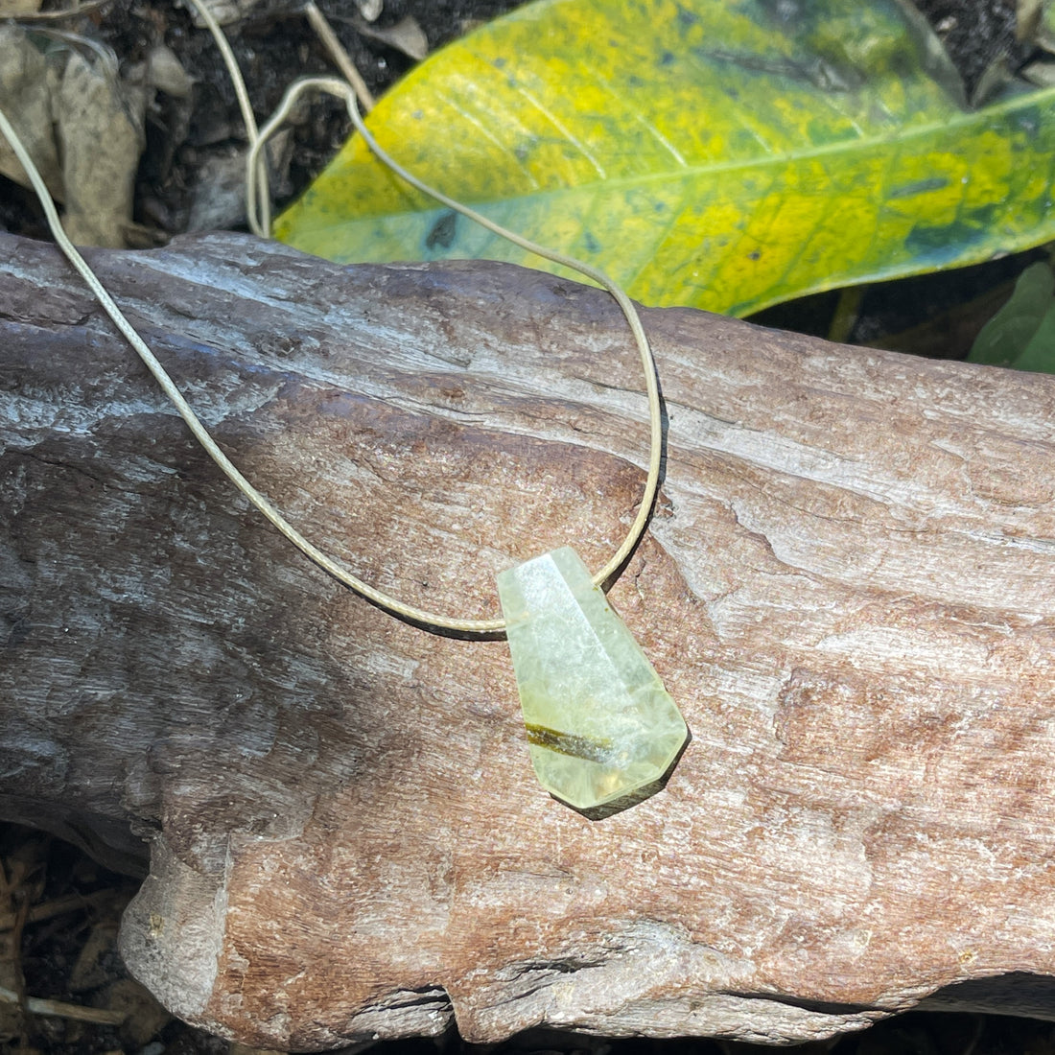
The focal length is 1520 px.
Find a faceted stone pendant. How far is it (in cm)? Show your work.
Location: (584, 686)
Edges: (534, 559), (629, 793)
Size in the image = √((629 − 534)² + (793 − 559)²) = 253 px
Real size ≈ 3.5 cm
Distance = focal length × real size ÷ size in the image = 1520 × 3.5 ÷ 253 = 21.0 cm
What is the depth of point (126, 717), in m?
0.217
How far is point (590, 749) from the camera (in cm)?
20.8
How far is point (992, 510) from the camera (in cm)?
21.5
